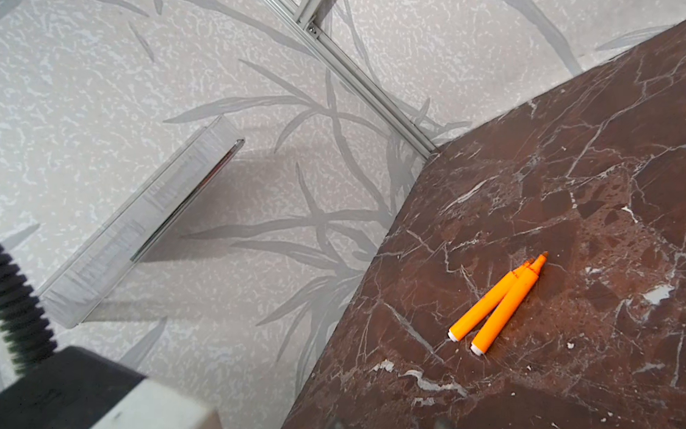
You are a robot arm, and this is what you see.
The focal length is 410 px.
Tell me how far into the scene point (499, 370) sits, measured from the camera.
about 38.3 cm
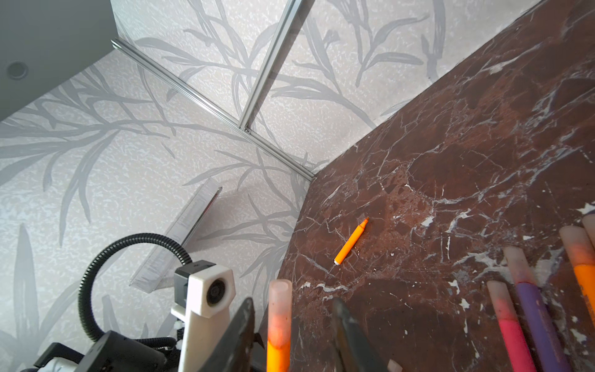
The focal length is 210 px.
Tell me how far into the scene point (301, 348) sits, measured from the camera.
about 44.8 cm
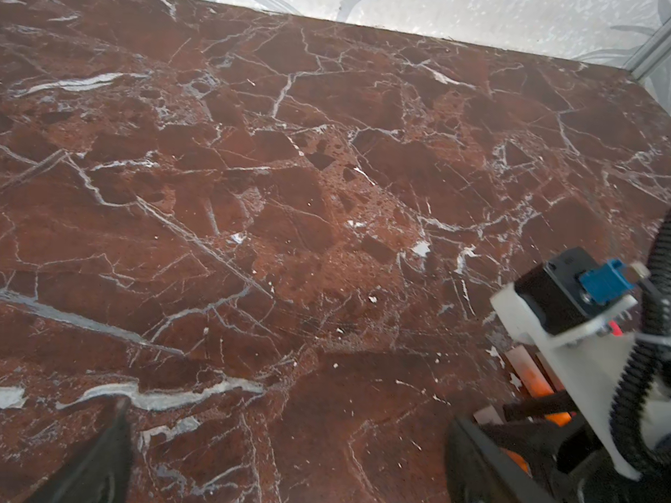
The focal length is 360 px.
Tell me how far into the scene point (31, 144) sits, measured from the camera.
about 28.1 cm
